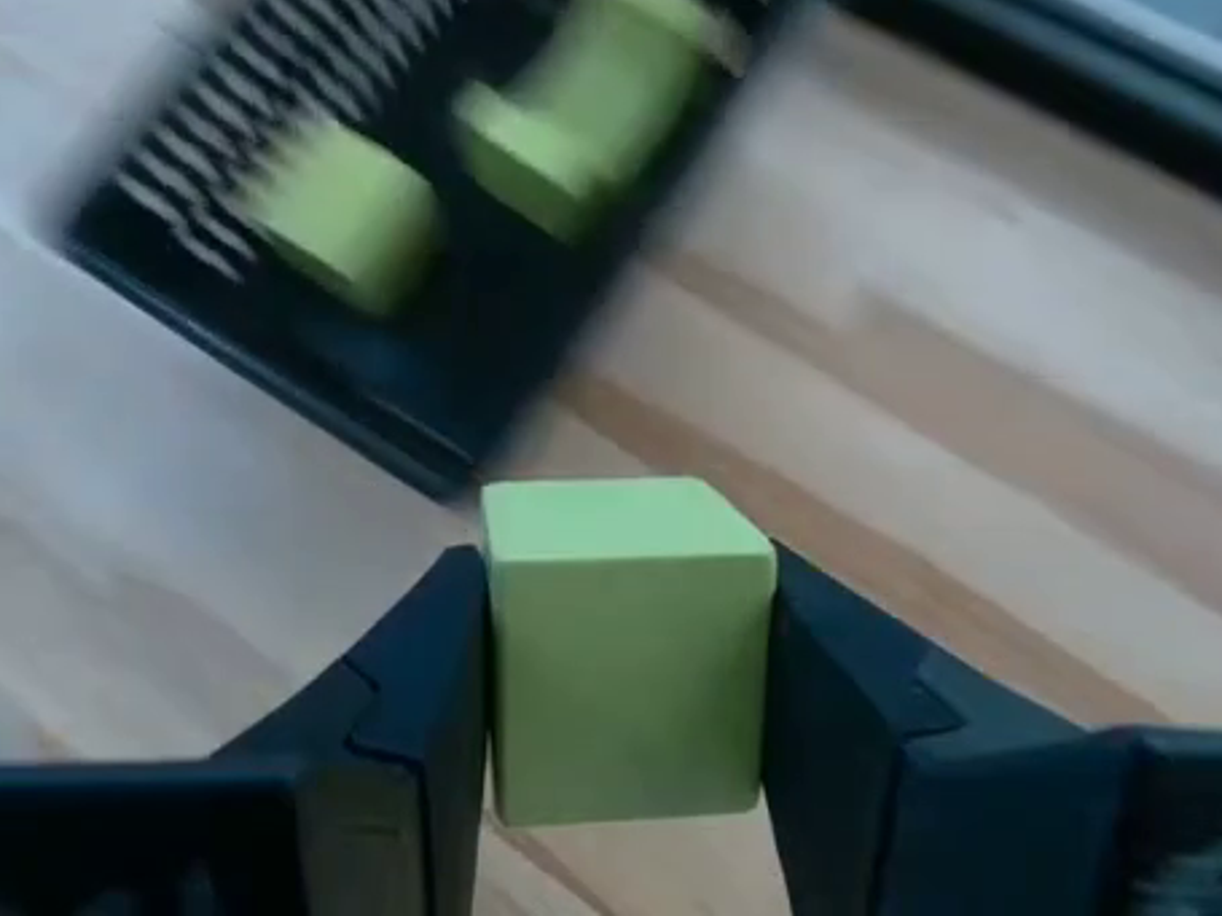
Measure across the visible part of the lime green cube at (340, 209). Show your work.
Physical size ≈ 4.5 cm
Opposite edges: (272, 164), (426, 266)
Apparent size = √((426 − 272)² + (266 − 164)²) = 185 px
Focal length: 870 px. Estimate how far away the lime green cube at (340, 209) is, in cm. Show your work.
Depth = focal length × physical size / apparent size = 870 × 4.5 / 185 = 21.2 cm
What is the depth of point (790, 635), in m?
0.082
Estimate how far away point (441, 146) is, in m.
0.240
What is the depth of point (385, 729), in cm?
6.4
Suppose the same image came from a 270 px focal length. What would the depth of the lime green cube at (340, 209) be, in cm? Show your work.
Depth = focal length × physical size / apparent size = 270 × 4.5 / 185 = 6.6 cm
